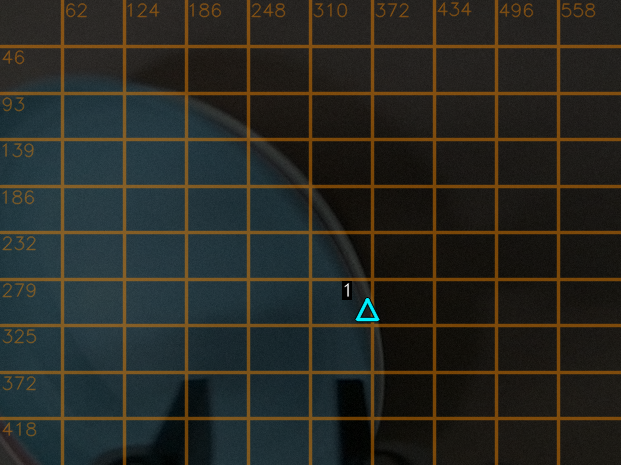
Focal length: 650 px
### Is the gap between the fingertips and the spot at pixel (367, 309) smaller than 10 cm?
yes

